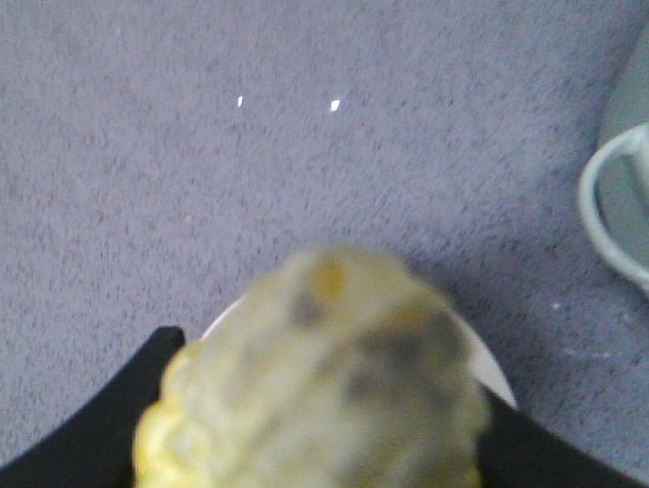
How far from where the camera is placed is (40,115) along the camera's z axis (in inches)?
19.16

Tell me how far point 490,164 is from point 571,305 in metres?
0.096

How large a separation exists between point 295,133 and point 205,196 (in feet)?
0.255

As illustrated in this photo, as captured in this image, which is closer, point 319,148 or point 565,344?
point 565,344

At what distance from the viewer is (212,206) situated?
42.3 centimetres

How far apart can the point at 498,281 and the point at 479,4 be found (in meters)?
0.196

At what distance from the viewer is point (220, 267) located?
408mm

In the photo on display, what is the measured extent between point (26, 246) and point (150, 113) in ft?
0.458

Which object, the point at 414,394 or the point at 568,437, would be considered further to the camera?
the point at 568,437

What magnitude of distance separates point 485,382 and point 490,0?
0.854 ft

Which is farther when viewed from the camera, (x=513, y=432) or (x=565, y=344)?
(x=565, y=344)

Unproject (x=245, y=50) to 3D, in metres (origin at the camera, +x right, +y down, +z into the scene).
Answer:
(-0.061, -0.148, 0.456)

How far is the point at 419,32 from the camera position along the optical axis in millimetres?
425

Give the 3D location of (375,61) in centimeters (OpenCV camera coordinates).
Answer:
(3.6, -12.9, 42.6)

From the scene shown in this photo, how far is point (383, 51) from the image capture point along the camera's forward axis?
427mm

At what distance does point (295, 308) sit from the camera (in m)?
0.072

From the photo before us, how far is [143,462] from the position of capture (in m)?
0.074

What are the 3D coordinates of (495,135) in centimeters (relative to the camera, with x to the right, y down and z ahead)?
(10.8, -6.9, 39.0)

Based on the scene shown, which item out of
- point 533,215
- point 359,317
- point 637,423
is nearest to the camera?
point 359,317

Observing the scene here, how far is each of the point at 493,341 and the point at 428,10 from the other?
234 mm

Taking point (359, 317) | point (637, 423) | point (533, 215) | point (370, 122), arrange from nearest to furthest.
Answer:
point (359, 317) < point (637, 423) < point (533, 215) < point (370, 122)

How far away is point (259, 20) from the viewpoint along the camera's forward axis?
0.461m

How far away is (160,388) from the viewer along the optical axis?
92 mm
